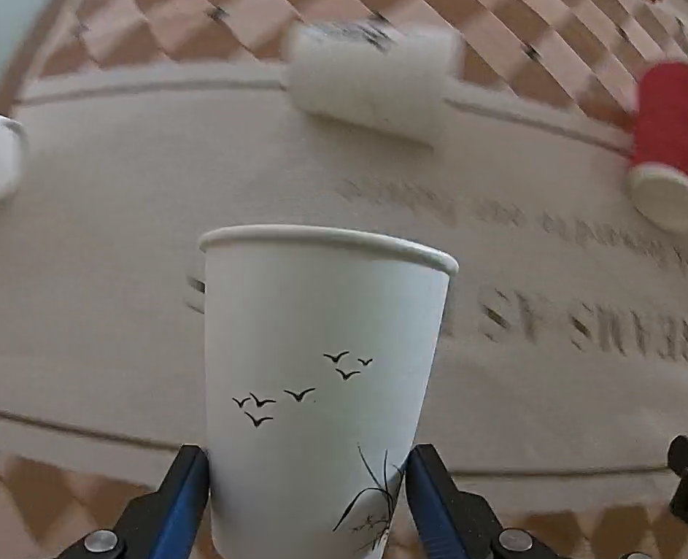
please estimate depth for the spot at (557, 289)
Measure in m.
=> 0.253 m
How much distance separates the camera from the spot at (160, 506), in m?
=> 0.074 m
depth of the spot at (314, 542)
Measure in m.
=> 0.088 m
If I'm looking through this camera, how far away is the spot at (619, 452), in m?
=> 0.230 m
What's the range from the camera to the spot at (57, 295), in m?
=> 0.229 m
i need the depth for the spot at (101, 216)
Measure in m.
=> 0.244 m
